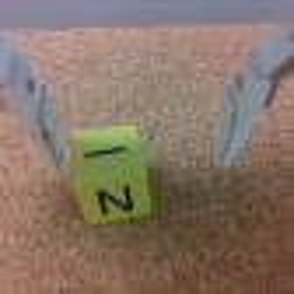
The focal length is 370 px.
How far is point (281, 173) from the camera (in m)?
0.208
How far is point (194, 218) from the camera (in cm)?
19.1
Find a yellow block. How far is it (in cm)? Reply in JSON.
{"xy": [110, 173], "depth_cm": 17.0}
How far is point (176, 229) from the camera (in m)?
0.188
